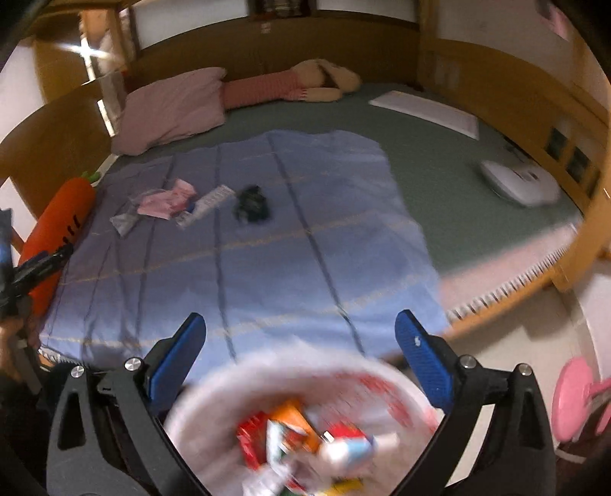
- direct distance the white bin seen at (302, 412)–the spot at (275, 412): 0.04 metres
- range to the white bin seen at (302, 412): 0.25 metres
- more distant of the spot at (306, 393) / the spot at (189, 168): the spot at (189, 168)
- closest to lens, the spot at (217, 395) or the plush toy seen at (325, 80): the spot at (217, 395)
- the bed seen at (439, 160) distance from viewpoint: 0.56 metres
